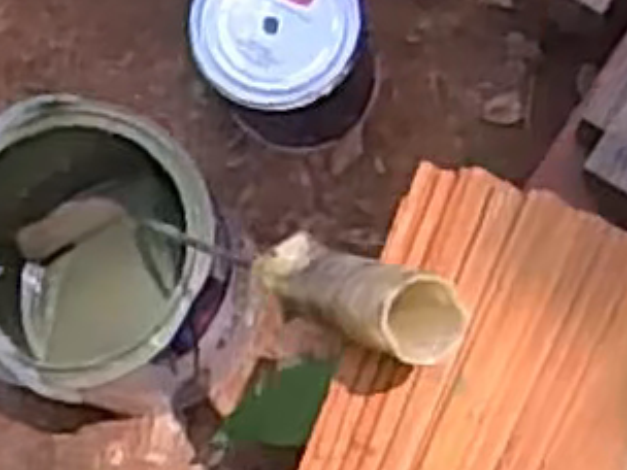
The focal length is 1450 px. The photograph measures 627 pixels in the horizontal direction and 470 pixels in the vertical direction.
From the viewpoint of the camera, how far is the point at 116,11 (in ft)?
3.487

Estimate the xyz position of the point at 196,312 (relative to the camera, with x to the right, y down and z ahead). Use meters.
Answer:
(-0.067, 0.045, 0.850)

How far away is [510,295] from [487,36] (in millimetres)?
525

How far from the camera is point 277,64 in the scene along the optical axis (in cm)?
92.0

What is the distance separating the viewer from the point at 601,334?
1.791 feet

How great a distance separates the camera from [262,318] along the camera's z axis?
3.290ft

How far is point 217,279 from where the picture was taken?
0.851 meters

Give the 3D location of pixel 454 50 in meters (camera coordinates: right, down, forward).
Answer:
(0.102, -0.133, 1.040)

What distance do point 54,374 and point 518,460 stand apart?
36.2 cm

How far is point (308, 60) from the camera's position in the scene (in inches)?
36.34

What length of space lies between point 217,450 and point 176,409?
40 millimetres

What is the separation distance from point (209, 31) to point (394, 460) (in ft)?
1.498

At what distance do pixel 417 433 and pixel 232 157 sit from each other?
1.751 ft

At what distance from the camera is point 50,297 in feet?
3.318

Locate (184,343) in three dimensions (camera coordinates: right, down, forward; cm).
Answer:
(-7.4, 6.3, 85.2)

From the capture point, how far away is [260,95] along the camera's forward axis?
0.921 m

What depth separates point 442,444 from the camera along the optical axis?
53.2cm

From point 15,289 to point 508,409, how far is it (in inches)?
21.31
